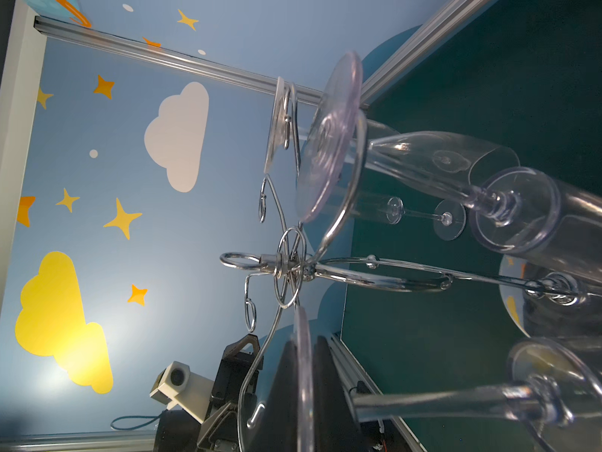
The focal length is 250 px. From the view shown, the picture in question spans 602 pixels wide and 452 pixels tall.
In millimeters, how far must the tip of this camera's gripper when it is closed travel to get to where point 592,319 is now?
326

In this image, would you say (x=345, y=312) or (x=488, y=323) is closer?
(x=488, y=323)

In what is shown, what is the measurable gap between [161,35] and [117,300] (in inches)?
27.25

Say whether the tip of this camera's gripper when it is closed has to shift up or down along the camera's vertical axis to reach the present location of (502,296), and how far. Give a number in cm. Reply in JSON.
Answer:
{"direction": "down", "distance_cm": 4.1}

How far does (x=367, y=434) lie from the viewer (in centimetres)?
56.0

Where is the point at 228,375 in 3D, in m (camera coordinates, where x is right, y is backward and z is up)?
(-0.110, -0.399, -0.209)

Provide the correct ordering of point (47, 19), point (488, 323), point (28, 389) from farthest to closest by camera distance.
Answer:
point (28, 389), point (47, 19), point (488, 323)

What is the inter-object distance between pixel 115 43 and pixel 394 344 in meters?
1.018

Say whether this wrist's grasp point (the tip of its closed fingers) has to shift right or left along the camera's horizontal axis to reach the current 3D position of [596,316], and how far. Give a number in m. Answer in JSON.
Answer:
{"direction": "right", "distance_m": 0.285}

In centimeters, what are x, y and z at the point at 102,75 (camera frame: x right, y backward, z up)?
(-56.4, -68.3, 40.0)

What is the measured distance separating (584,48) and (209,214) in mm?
806

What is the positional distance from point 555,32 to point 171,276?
928 mm

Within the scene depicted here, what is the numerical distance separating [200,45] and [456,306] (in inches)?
32.00

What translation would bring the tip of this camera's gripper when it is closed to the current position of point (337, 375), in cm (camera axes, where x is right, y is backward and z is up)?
(1.3, 1.9, 0.2)

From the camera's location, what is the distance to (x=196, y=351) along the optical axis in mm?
800

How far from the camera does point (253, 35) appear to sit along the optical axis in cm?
57.9

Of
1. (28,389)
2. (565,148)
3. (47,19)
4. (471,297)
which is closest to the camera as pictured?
(565,148)

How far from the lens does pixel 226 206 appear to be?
0.791 metres

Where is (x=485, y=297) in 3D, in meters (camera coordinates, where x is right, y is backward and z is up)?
(0.270, -0.381, -0.096)

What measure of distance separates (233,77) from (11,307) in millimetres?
845

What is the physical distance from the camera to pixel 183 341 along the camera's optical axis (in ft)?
2.589

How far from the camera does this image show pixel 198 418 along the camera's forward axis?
0.375 m

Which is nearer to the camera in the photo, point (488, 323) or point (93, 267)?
point (488, 323)

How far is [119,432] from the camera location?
766 millimetres

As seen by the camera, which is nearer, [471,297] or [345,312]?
[471,297]

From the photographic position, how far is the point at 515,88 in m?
0.356

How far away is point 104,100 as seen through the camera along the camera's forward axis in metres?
0.690
